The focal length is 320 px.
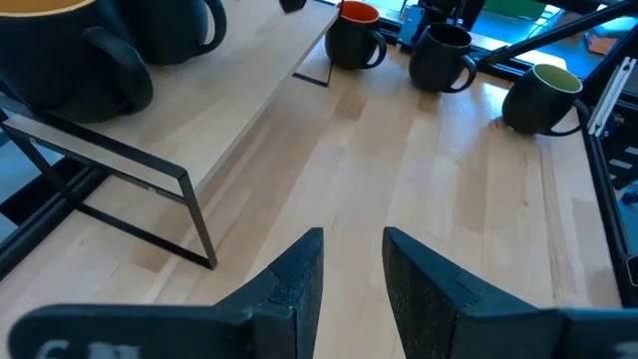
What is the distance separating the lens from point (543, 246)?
0.466m

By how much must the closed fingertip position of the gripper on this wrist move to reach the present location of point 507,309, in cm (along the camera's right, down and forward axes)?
(2.3, 0.3, -5.3)

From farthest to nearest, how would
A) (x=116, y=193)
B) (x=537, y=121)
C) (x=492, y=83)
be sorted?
(x=492, y=83) > (x=537, y=121) > (x=116, y=193)

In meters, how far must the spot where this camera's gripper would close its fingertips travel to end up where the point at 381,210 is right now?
0.366

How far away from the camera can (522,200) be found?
513mm

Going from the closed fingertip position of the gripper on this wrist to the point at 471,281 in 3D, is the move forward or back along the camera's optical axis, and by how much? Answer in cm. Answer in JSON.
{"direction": "back", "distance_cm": 4.2}

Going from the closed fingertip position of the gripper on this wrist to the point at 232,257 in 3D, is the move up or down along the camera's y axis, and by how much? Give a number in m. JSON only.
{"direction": "down", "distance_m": 0.073}

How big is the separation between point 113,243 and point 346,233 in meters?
0.291

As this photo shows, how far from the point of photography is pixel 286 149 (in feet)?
1.688

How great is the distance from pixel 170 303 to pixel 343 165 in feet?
0.987

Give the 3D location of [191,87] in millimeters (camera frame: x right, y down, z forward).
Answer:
(-144, -106, 356)

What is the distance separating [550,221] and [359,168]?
308 mm

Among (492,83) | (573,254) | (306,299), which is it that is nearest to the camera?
(306,299)

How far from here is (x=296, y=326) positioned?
6.1 cm

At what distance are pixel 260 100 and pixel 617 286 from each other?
1.770 ft

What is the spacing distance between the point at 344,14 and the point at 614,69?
54.4cm

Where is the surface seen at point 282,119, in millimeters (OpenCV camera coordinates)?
(-67, -110, 555)

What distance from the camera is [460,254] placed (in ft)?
1.441

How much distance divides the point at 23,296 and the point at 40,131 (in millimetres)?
194

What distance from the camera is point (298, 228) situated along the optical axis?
0.432m

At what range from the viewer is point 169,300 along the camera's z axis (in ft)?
1.173

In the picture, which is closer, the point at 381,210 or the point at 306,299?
the point at 306,299

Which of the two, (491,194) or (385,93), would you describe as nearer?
(491,194)

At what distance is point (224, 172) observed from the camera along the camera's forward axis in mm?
472

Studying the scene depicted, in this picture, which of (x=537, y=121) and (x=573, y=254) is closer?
(x=573, y=254)

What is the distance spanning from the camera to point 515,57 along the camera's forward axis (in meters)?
0.731

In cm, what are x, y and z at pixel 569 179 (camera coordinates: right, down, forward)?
(43.2, -0.6, 55.7)
